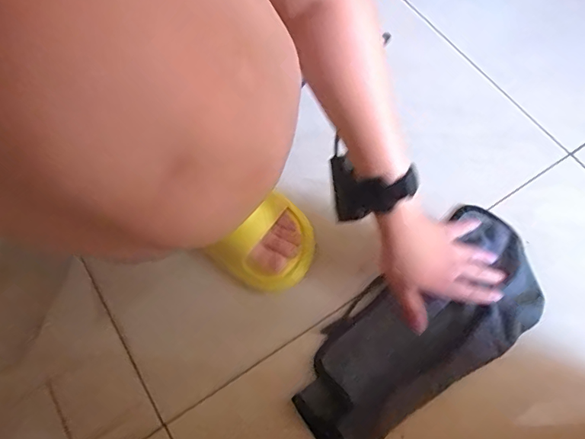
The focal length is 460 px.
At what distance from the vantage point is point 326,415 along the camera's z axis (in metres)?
0.480

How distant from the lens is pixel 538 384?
19.21 inches

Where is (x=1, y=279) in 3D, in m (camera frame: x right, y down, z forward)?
(-0.361, 0.074, 0.576)

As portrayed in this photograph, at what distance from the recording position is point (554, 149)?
1.963 feet

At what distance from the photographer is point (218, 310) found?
0.550 metres

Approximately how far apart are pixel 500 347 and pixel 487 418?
2.92 inches

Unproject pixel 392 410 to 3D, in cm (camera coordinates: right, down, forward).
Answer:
(10.5, 20.0, 48.0)

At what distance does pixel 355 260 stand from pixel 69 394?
1.173ft

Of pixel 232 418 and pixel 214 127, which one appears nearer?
pixel 214 127

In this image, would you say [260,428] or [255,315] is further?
[255,315]

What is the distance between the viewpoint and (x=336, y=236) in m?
0.578

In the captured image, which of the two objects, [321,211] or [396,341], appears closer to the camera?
[396,341]

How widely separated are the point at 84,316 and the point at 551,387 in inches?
20.76

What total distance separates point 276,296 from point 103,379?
0.701ft

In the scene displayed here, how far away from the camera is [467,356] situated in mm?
494

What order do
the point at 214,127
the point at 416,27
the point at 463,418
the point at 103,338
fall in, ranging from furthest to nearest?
1. the point at 416,27
2. the point at 103,338
3. the point at 463,418
4. the point at 214,127

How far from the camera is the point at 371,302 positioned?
51.3cm

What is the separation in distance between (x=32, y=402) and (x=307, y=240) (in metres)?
0.352

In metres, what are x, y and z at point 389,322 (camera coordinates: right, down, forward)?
(0.106, 0.113, 0.503)

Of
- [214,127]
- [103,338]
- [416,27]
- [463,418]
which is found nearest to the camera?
[214,127]

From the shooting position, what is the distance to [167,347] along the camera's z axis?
0.533 metres

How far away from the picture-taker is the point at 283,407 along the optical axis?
1.620 feet

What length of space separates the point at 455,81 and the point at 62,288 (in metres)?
0.584
